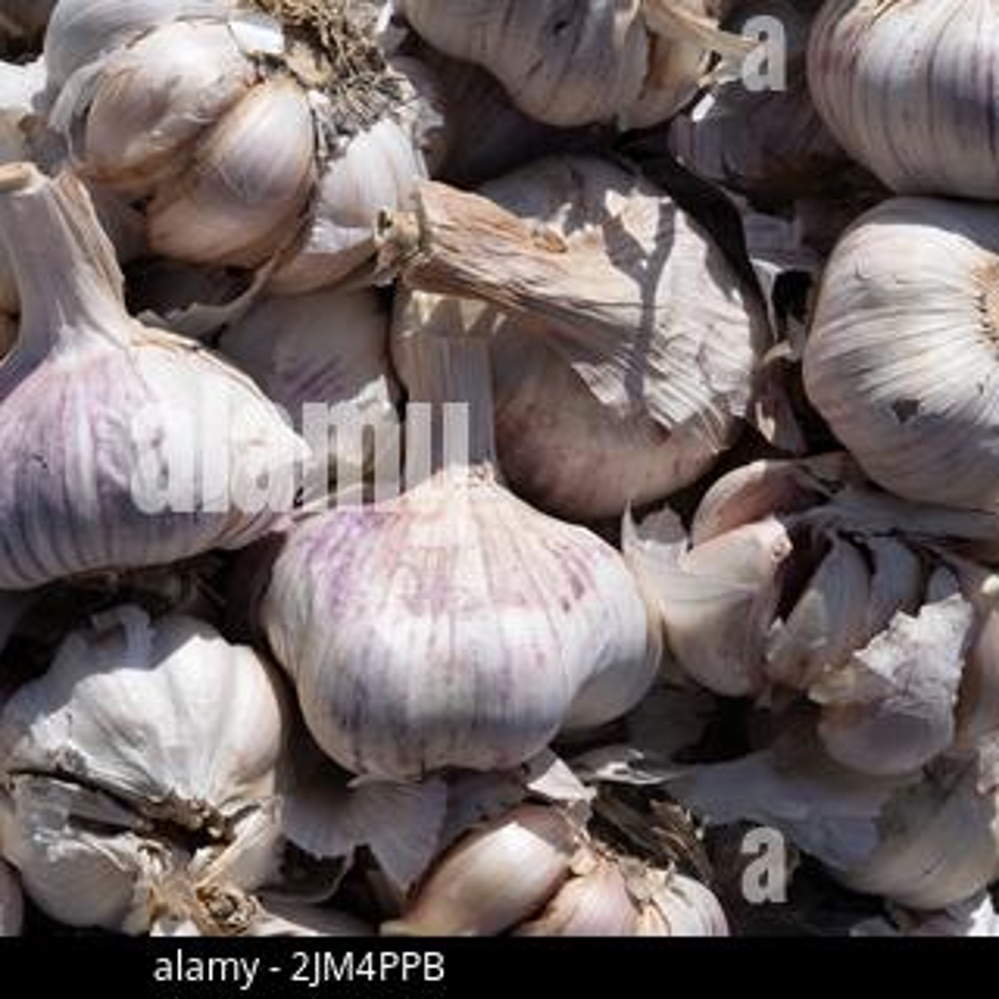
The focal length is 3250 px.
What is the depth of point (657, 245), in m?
0.469
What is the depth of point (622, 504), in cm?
46.8
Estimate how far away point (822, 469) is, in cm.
45.7
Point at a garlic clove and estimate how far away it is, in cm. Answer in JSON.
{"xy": [491, 878], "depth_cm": 43.3}
